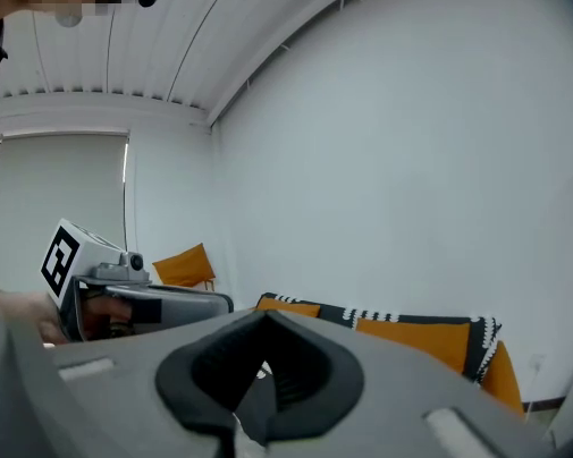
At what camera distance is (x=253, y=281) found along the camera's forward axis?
1418mm

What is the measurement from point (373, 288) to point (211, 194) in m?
1.735

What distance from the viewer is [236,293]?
1.623 m

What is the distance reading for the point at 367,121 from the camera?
738mm

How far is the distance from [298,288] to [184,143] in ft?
6.411

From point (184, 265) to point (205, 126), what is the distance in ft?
5.618

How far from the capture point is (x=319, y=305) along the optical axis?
0.964 m

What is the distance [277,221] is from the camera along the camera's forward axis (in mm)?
1189

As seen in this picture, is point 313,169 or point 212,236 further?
point 212,236

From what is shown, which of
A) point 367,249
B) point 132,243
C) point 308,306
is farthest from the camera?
point 132,243

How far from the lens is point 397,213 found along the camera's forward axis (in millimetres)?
693

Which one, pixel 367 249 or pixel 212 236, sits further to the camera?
pixel 212 236

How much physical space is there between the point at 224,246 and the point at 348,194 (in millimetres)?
1355

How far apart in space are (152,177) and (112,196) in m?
0.447

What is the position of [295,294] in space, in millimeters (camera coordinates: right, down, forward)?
(66, 440, 1121)

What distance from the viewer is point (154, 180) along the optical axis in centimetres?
141.1

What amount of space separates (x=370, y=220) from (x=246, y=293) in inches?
48.19

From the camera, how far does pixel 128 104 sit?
1.213 metres

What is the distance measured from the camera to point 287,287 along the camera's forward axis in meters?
1.166

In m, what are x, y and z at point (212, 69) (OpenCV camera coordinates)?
(-0.693, -1.605, 1.232)

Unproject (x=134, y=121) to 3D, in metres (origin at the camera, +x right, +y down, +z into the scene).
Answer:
(-1.648, -1.201, 1.266)

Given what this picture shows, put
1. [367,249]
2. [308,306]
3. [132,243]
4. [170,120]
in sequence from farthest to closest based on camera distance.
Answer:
[170,120]
[132,243]
[308,306]
[367,249]

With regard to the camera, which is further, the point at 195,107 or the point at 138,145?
the point at 195,107
